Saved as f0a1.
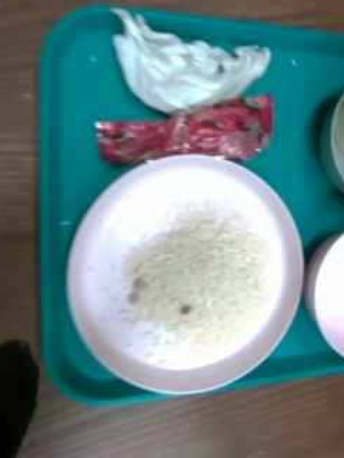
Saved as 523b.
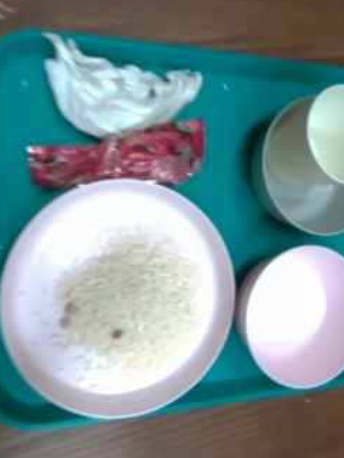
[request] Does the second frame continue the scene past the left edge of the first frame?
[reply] No
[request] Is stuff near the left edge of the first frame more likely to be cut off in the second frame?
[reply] Yes
